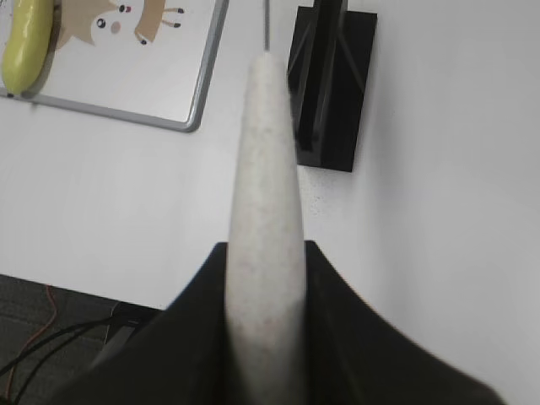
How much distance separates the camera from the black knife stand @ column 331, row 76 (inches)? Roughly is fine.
12 inches.

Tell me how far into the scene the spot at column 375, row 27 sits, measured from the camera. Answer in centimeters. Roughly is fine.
41 centimeters.

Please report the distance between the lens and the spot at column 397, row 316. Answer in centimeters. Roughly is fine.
38 centimeters.

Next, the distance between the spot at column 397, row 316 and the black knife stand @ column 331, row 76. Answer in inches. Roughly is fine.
9 inches.

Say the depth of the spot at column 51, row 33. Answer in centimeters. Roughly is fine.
45 centimeters.

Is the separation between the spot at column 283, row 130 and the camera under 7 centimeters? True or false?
False.

